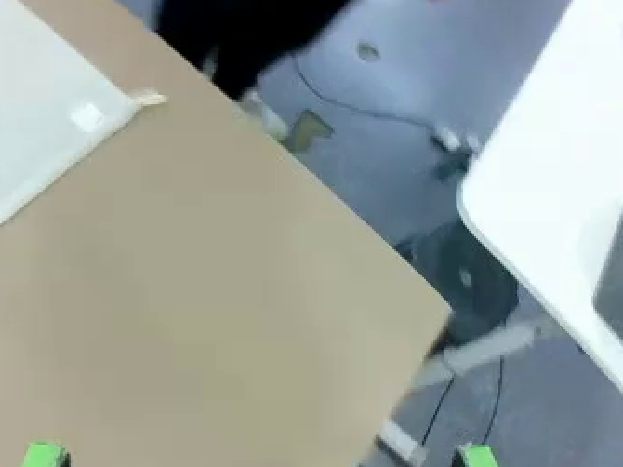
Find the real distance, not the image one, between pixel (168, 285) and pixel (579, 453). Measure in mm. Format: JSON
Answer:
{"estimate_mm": 1785}
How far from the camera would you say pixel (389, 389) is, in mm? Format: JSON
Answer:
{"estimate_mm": 755}
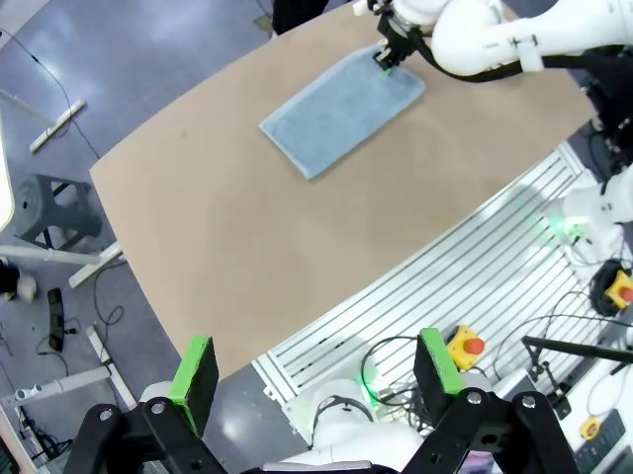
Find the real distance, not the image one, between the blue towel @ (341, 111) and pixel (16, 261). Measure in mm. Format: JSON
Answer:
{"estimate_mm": 2176}
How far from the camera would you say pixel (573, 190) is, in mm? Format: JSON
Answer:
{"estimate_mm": 787}
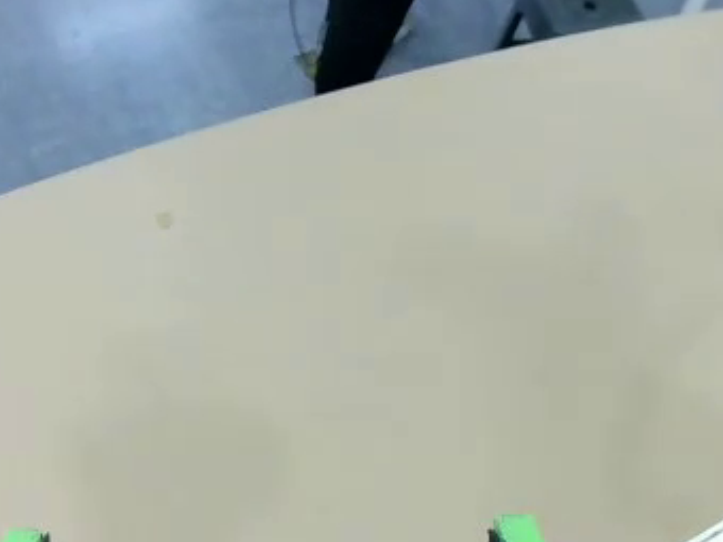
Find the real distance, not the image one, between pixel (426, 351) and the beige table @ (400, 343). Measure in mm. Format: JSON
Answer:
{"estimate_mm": 25}
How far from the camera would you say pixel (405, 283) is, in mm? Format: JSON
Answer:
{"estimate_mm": 762}
